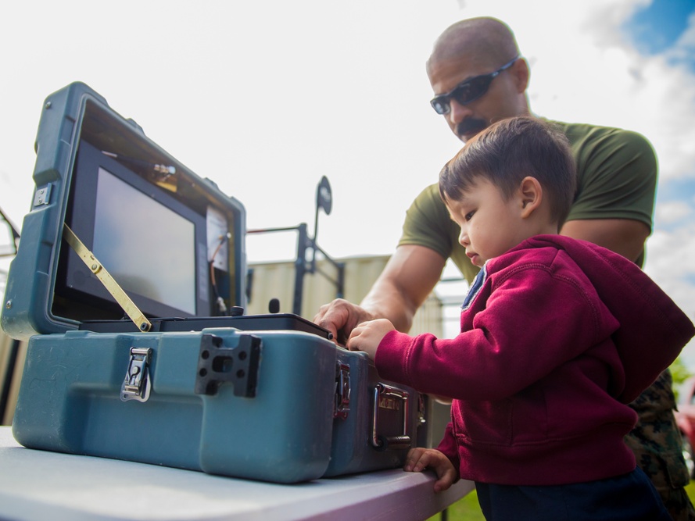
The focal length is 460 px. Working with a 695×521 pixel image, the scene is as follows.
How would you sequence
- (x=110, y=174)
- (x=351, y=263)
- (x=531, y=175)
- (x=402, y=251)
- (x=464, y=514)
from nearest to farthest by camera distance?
(x=531, y=175) → (x=110, y=174) → (x=402, y=251) → (x=464, y=514) → (x=351, y=263)

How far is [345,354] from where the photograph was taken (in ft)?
2.46

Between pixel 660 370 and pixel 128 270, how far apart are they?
1.24 metres

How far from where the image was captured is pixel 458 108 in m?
1.79

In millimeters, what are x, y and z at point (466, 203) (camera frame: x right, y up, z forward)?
(270, 130, 1057)

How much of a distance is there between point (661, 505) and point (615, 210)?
0.87 m

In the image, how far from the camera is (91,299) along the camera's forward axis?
1.07m

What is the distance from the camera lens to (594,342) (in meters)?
0.82

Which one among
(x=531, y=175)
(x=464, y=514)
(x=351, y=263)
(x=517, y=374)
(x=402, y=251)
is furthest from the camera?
(x=351, y=263)

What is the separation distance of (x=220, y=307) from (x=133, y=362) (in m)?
0.90

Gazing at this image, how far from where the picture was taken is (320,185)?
15.0 feet

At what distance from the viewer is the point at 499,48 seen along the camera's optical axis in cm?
184

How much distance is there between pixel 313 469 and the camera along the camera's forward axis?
0.61 m

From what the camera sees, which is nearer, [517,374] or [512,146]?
[517,374]

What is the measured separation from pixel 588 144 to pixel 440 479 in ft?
4.01

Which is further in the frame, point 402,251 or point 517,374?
point 402,251

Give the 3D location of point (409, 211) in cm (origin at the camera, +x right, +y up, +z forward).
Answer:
(28, 22, 208)

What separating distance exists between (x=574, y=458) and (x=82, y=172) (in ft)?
3.94

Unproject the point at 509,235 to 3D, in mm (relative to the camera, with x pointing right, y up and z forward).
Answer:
(349, 54, 1003)

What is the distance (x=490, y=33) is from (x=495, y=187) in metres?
1.17

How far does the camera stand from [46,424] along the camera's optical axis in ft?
2.53

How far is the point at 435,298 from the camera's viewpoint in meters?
8.29

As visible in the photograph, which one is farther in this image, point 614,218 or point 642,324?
point 614,218
